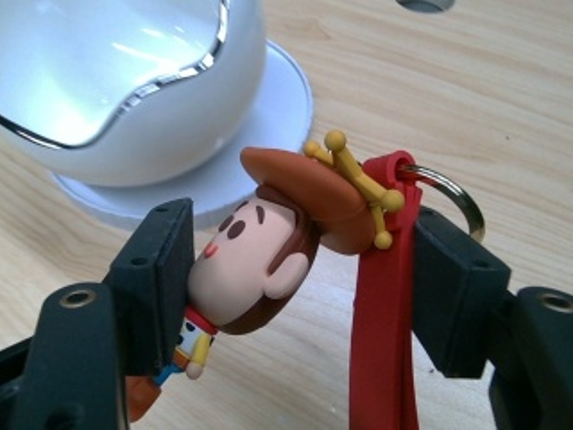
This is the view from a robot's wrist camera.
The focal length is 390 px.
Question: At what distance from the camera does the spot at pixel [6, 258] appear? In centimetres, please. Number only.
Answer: 19.4

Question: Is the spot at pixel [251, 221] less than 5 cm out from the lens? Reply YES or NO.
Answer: NO

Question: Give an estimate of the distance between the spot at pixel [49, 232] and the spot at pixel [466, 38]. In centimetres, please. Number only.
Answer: 31.5

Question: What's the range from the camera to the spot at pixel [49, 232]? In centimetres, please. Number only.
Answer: 20.4

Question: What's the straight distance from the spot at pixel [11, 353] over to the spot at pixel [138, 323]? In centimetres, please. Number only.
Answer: 2.1

